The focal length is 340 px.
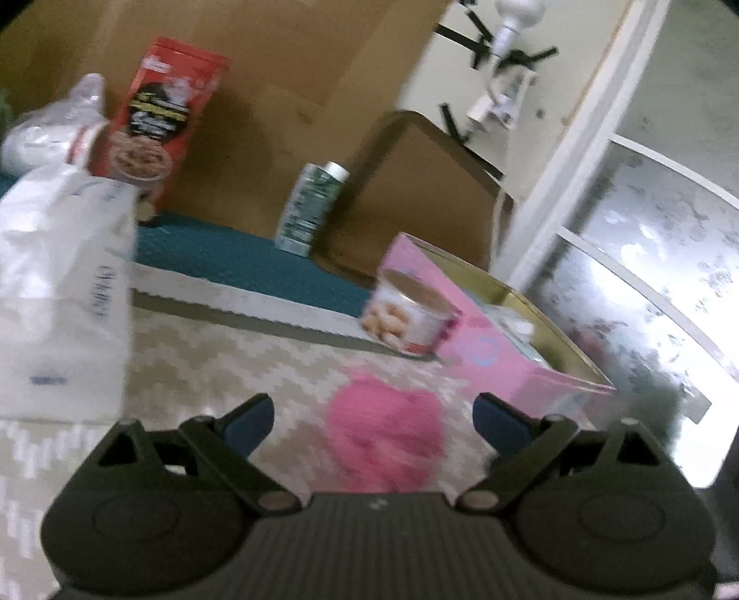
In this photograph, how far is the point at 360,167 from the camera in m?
0.459

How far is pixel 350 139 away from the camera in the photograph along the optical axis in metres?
0.431

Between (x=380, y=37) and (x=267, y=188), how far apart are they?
26.5 centimetres

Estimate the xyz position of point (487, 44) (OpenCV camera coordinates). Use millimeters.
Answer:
(179, -458, 415)

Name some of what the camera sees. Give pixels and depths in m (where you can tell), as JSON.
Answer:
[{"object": "red snack box", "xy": [162, 125], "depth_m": 0.232}, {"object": "white tissue pack", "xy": [60, 296]}, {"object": "green carton", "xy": [312, 208], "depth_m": 0.404}]

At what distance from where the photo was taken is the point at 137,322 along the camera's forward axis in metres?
0.170

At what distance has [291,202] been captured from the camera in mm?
415

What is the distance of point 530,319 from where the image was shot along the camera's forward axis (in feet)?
1.935

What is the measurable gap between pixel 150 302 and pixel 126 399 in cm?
8.6

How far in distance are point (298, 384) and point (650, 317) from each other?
2.004 feet

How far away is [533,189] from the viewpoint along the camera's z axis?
0.660 meters

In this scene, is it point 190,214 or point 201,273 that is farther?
point 190,214

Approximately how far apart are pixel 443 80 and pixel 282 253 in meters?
0.364

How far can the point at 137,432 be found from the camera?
73 millimetres

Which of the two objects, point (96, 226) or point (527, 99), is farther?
point (527, 99)

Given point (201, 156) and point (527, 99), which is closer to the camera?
point (201, 156)

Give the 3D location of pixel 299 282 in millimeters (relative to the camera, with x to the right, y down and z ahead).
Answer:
(-82, -38, 347)

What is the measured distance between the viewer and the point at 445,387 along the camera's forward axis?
0.297m
